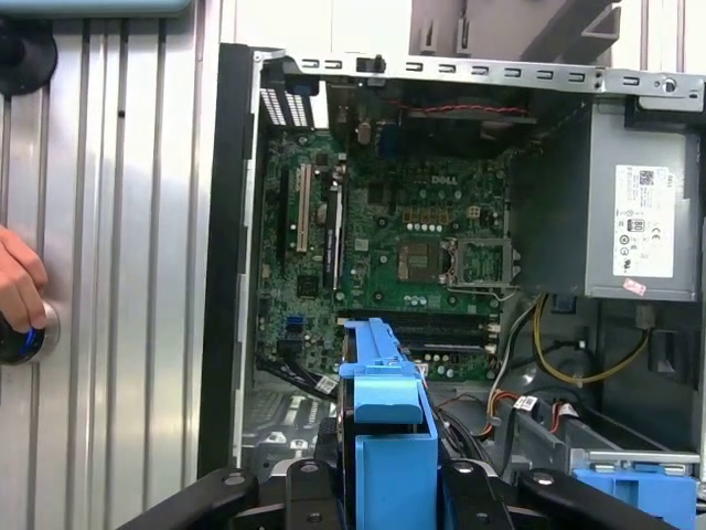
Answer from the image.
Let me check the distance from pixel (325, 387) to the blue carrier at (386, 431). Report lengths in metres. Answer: 0.257
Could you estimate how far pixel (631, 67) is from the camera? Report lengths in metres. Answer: 0.468
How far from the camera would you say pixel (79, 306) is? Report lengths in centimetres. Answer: 45.6
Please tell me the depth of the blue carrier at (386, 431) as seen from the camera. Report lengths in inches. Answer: 4.8
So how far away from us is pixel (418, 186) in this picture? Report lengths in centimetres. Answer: 44.4
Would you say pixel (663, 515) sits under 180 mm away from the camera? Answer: No.
